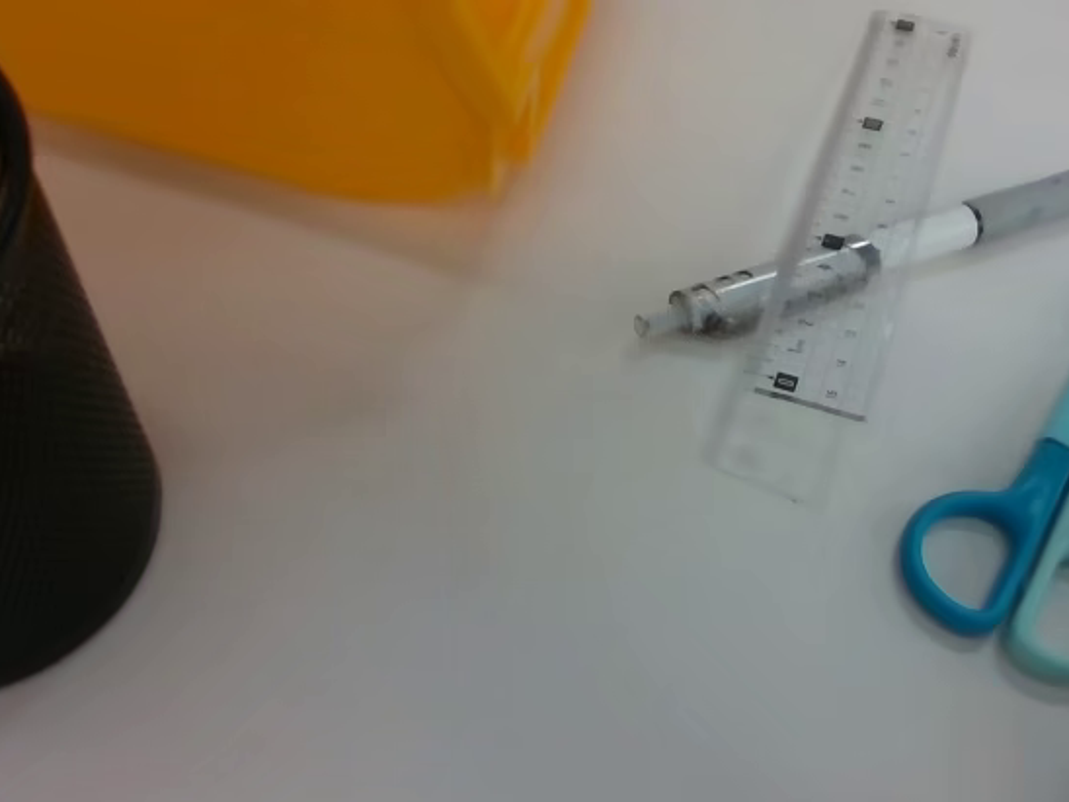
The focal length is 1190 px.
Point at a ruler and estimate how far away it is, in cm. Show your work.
Pixel: (822, 332)
Edge pixels: (805, 196), (916, 229)
Span in pixels = √((916 − 805)² + (229 − 196)²) = 116 px
Real span ≈ 3.0 cm
Depth = focal length × real span ÷ span in pixels = 1190 × 3.0 ÷ 116 = 30.8 cm
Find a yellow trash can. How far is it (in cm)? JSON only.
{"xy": [357, 98], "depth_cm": 26.0}
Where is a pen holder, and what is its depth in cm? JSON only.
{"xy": [45, 488], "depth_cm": 20.2}
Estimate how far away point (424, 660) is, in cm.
24.5
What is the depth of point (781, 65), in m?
0.340
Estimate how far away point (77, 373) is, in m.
0.199
